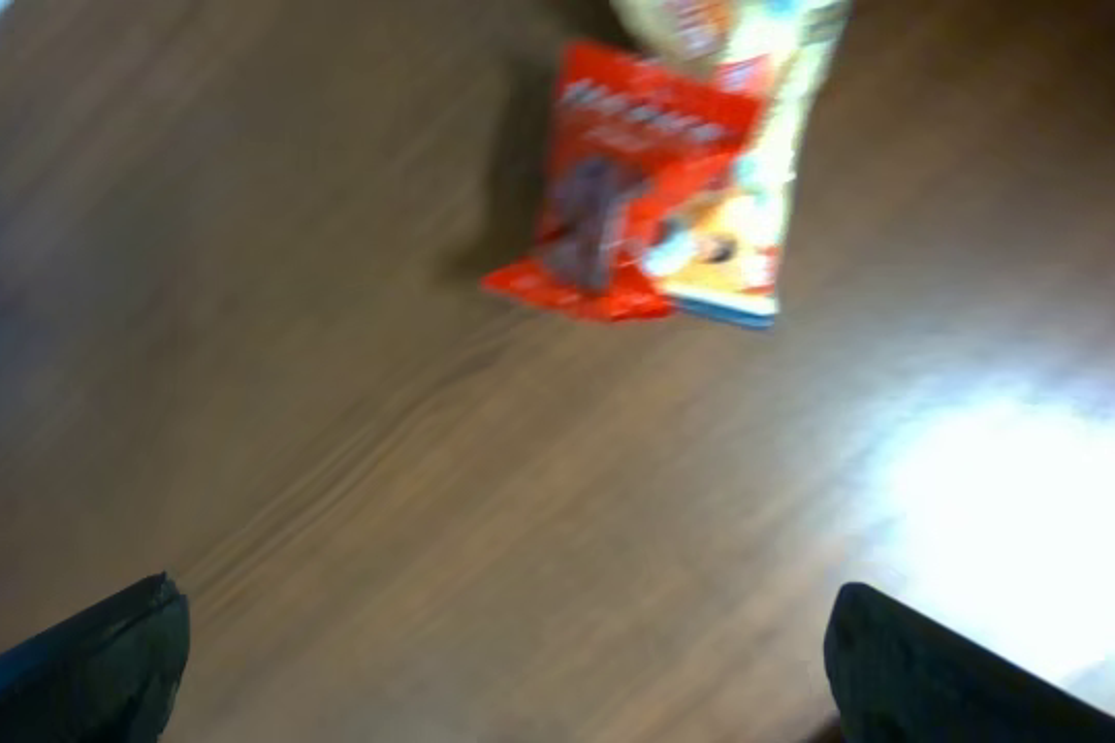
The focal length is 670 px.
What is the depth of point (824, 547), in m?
0.414
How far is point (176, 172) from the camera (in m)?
0.459
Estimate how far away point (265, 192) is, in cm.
45.2
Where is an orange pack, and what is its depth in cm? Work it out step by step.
Pixel: (649, 137)
Edge pixels: (578, 317), (667, 71)
Size in pixels = sqrt((667 - 578)**2 + (317 - 71)**2) = 262 px
Real size ~ 14.4 cm
Distance = focal length * real size / size in pixels = 670 * 14.4 / 262 = 36.8 cm
